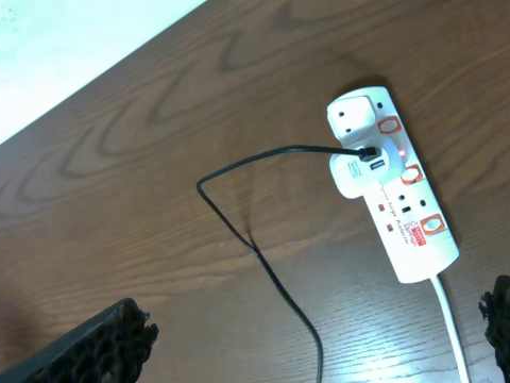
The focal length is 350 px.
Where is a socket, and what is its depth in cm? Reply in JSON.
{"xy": [364, 120], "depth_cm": 35.5}
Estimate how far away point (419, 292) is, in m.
0.370
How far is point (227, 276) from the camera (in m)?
0.450
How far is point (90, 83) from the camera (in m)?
0.525
